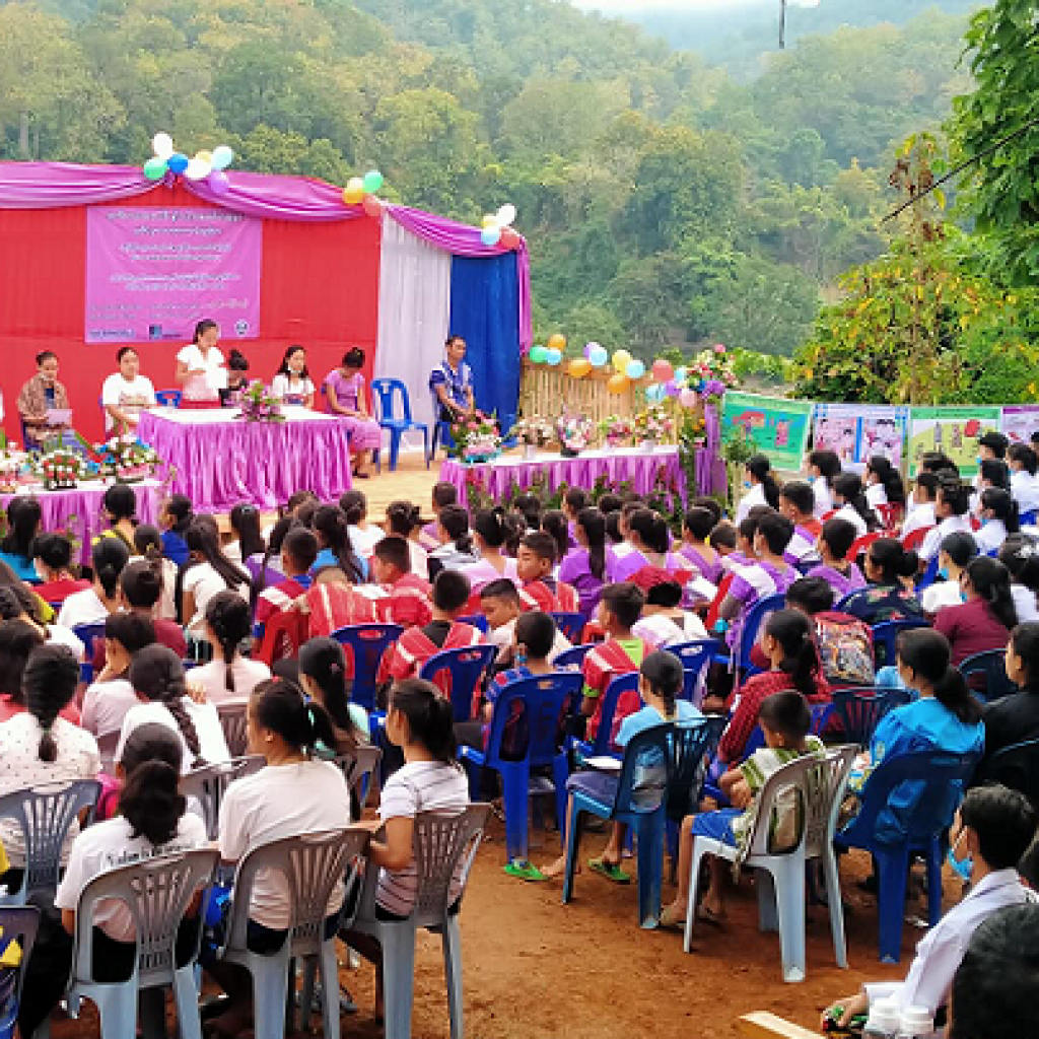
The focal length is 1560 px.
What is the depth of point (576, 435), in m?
12.000
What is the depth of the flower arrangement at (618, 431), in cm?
1245.3
